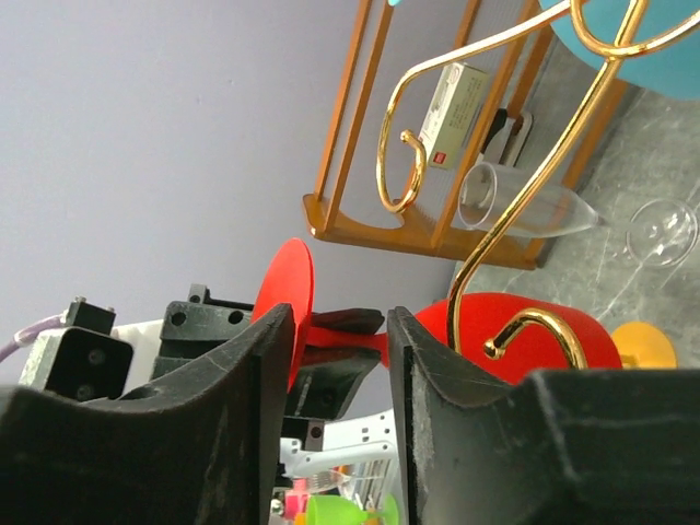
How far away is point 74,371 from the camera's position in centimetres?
20.9

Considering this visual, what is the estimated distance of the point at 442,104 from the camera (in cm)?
46.7

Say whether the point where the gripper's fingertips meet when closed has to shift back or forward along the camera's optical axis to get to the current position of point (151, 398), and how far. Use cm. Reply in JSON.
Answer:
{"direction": "back", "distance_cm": 7.7}

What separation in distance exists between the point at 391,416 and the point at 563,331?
18.24 inches

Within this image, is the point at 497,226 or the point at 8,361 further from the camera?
the point at 8,361

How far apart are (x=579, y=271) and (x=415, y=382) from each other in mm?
488

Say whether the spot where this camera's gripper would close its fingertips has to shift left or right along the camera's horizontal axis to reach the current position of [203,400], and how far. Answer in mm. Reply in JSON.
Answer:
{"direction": "left", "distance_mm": 22}

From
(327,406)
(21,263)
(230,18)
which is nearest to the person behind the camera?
(327,406)

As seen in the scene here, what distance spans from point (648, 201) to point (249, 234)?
0.539 m

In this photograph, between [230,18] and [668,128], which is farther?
[230,18]

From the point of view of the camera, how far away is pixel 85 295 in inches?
26.39

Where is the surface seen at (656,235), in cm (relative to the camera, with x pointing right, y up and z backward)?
(29.1, 2.3, -41.5)

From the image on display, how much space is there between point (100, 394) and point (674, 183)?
493 millimetres

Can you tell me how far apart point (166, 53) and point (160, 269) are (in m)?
0.319

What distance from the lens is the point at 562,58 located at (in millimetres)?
565

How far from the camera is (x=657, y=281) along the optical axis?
0.408 meters

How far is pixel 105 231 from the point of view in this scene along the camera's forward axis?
642mm

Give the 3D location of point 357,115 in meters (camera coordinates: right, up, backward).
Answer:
(-0.001, 0.138, -0.411)

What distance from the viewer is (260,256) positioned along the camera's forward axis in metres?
0.715

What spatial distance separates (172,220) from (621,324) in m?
0.613

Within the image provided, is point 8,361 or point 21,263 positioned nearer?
point 21,263

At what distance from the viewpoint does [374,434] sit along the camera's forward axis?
52.0 centimetres

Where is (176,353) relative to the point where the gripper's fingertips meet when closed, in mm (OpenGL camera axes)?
(-93, -33, -76)

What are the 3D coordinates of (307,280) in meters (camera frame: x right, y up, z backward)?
(-0.018, -0.007, -0.153)

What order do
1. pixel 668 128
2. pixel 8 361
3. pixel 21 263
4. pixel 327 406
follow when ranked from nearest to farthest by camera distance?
pixel 327 406, pixel 668 128, pixel 21 263, pixel 8 361

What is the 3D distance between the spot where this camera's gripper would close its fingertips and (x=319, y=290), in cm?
61.4

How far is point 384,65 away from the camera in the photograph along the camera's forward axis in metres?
0.653
